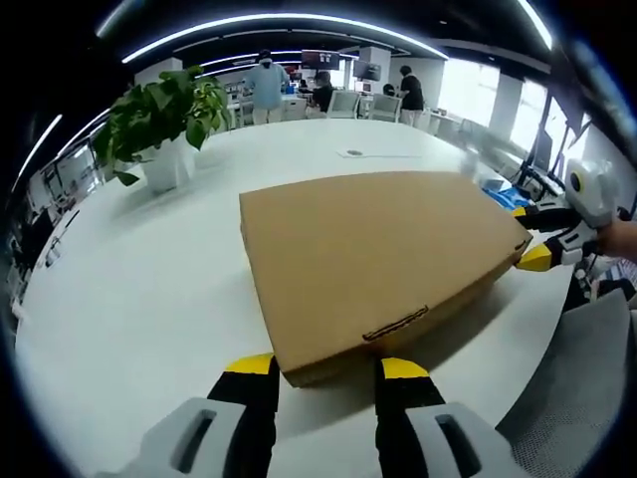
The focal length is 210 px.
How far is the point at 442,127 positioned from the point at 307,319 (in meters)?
5.031

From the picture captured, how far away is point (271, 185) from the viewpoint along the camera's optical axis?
0.369 metres

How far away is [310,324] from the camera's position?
9.4cm

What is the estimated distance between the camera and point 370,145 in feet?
1.906

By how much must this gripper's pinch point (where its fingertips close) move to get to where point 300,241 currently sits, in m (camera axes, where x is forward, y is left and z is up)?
(0.005, 0.015, 0.062)

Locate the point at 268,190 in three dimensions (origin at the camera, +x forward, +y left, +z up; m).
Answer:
(0.170, 0.052, 0.060)

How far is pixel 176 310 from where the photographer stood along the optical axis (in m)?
0.186

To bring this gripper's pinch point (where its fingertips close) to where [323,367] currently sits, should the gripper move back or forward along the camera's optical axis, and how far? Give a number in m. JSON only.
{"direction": "back", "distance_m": 0.031}

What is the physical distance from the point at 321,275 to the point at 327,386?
104mm

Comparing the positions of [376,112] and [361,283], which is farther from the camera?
[376,112]

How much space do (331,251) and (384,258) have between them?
0.105 feet

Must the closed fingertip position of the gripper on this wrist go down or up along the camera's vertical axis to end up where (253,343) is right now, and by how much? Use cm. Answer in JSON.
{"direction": "down", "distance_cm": 2.6}

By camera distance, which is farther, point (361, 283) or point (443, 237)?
point (443, 237)

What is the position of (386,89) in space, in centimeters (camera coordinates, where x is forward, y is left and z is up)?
(222.2, -85.0, 250.4)

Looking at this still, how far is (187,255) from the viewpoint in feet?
0.794

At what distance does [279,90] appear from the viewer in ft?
6.233

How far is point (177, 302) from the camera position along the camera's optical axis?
19.3cm

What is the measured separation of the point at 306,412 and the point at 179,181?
522mm

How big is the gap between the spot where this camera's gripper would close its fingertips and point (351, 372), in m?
0.063

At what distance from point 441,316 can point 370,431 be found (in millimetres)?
108

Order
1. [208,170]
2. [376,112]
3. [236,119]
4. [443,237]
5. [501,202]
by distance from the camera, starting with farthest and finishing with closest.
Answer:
[376,112] > [236,119] > [208,170] > [501,202] > [443,237]

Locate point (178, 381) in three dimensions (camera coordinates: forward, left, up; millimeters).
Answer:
(135, 141, -115)

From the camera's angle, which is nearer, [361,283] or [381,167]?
[361,283]

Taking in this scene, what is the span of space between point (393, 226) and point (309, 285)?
0.077m

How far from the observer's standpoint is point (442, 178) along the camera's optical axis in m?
0.217

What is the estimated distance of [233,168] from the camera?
17.10 inches

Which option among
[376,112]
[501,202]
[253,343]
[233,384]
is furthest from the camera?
[376,112]
